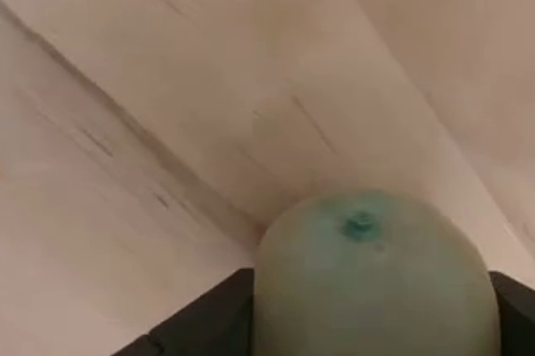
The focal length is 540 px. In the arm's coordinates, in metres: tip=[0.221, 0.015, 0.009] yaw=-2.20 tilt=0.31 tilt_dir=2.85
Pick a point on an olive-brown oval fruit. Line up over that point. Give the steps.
Olive-brown oval fruit: at (375, 337)
Where the gripper would land: (380, 290)
Gap right in the picture ≈ -0.006 m
Gap up in the picture ≈ 0.014 m (measured in the arm's xy plane; from this camera angle, the point appears below the landing spot)
Picture right, in the arm's axes = (cos(yaw), sin(yaw)) = (cos(-2.20), sin(-2.20)) = (-0.589, -0.808)
Picture up, in the arm's axes = (-sin(yaw), cos(yaw)) = (0.808, -0.589)
Move = gap right × picture right + gap up × picture up = -0.006 × (-0.589, -0.808) + 0.014 × (0.808, -0.589) = (0.015, -0.003) m
New position = tip + move = (0.221, 0.015) + (0.015, -0.003) = (0.236, 0.012) m
Distance to move = √(0.015² + (-0.003)²) = 0.015 m
Lined up already (within 0.02 m)? 0.015 < 0.02, so yes
